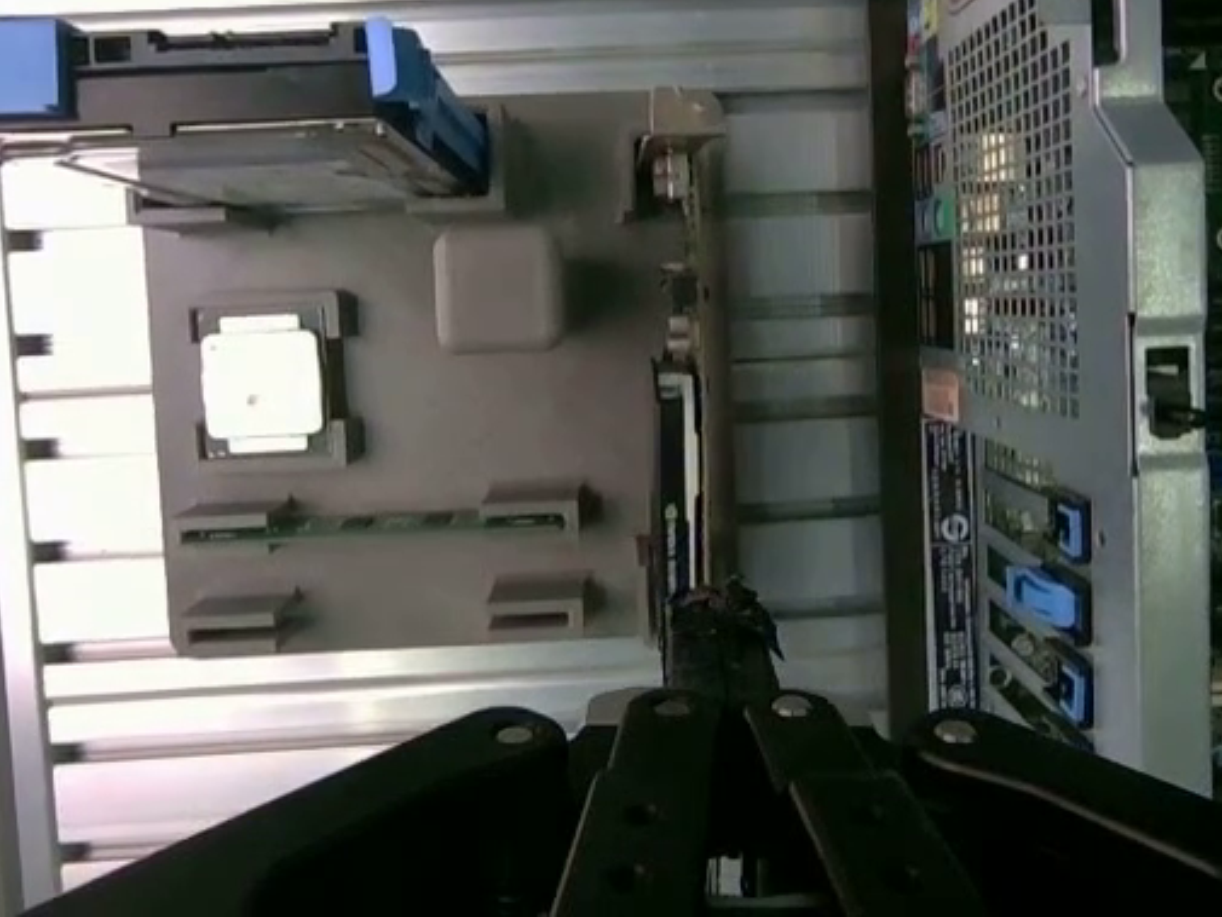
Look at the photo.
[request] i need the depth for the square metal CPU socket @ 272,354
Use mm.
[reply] 342
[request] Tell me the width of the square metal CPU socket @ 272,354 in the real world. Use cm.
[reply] 4.9
